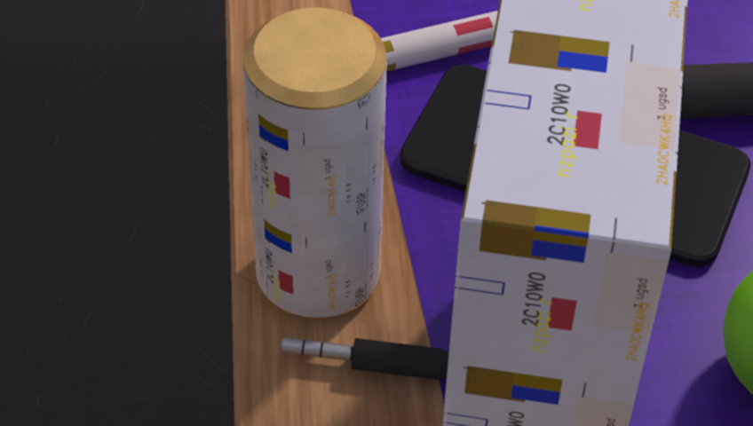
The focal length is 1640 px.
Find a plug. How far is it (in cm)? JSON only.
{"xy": [377, 356], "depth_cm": 66.4}
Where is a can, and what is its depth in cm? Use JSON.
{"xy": [316, 159], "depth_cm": 61.1}
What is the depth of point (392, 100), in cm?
77.5
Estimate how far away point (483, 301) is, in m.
0.477
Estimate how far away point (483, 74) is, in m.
0.776
